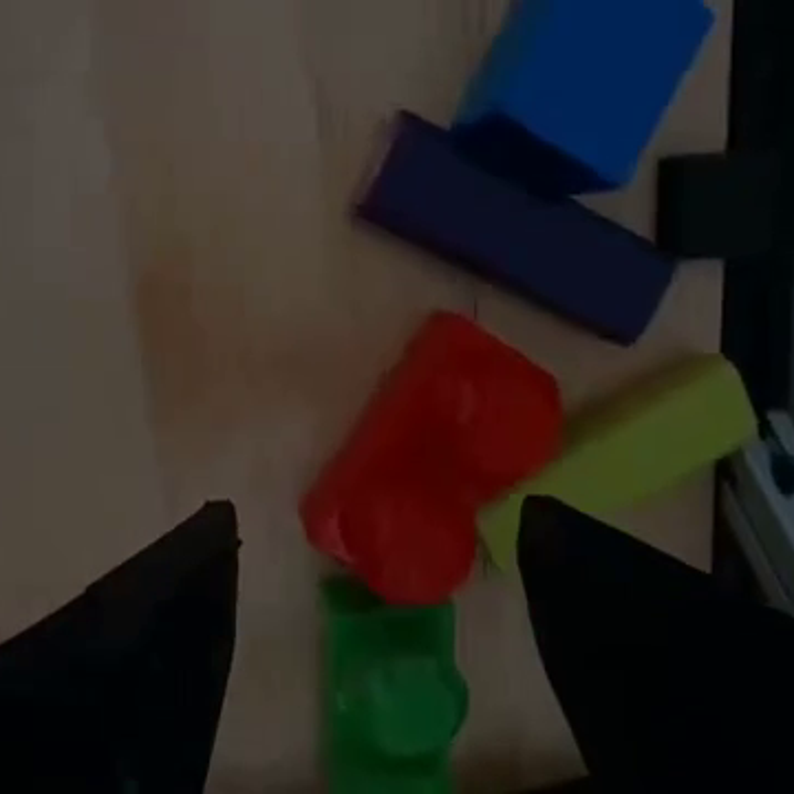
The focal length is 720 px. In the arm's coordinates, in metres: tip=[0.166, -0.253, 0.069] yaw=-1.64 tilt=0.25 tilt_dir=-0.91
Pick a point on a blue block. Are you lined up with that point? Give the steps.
Blue block: at (587, 62)
Going straight down, the gripper lands at: (309, 427)
Error right in the image ≈ 0.050 m
Error up in the image ≈ 0.079 m
Image right, in the arm's axes = (cos(yaw), sin(yaw)) = (cos(-1.64), sin(-1.64)) = (-0.069, -0.998)
Image up, in the arm's axes = (-sin(yaw), cos(yaw)) = (0.998, -0.069)
Move = error right × image right + error up × image up = 0.050 × (-0.069, -0.998) + 0.079 × (0.998, -0.069) = (0.075, -0.055) m
New position = tip + move = (0.166, -0.253) + (0.075, -0.055) = (0.241, -0.308) m
Distance to move = √(0.075² + (-0.055)²) = 0.093 m
Lined up (within 0.02 m)? 0.093 ≥ 0.02, so no
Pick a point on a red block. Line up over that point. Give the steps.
Red block: at (455, 437)
Going straight down, the gripper lands at: (309, 427)
Error right in the image ≈ 0.026 m
Error up in the image ≈ 0.004 m
Image right, in the arm's axes = (cos(yaw), sin(yaw)) = (cos(-1.64), sin(-1.64)) = (-0.069, -0.998)
Image up, in the arm's axes = (-sin(yaw), cos(yaw)) = (0.998, -0.069)
Move = error right × image right + error up × image up = 0.026 × (-0.069, -0.998) + 0.004 × (0.998, -0.069) = (0.002, -0.026) m
New position = tip + move = (0.166, -0.253) + (0.002, -0.026) = (0.168, -0.279) m
Distance to move = √(0.002² + (-0.026)²) = 0.026 m
Lined up before moving (within 0.02 m)? 0.026 ≥ 0.02, so no
